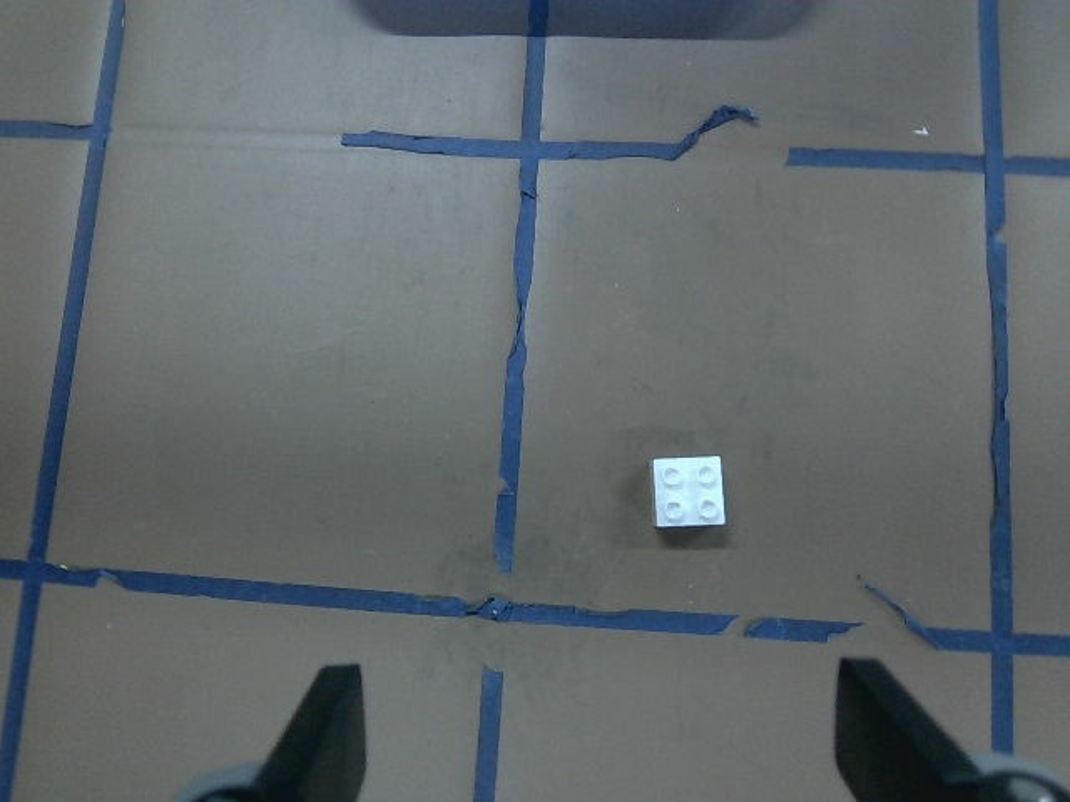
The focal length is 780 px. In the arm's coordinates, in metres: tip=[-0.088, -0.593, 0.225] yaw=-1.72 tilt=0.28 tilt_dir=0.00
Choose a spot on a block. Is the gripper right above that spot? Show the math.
Block: pixel (689, 488)
Spot straight below the gripper: (586, 595)
Gap right in the image ≈ 0.049 m
Gap up in the image ≈ 0.050 m
Image right, in the arm's axes = (cos(yaw), sin(yaw)) = (cos(-1.72), sin(-1.72)) = (-0.149, -0.989)
Image up, in the arm's axes = (-sin(yaw), cos(yaw)) = (0.989, -0.149)
Move = gap right * image right + gap up * image up = 0.049 * (-0.149, -0.989) + 0.050 * (0.989, -0.149) = (0.042, -0.056) m
Target = tip + move = (-0.088, -0.593) + (0.042, -0.056) = (-0.046, -0.649) m
Distance to move = sqrt(0.042^2 + (-0.056)^2) = 0.070 m
Lined up (within 0.02 m)? 0.070 >= 0.02, so no
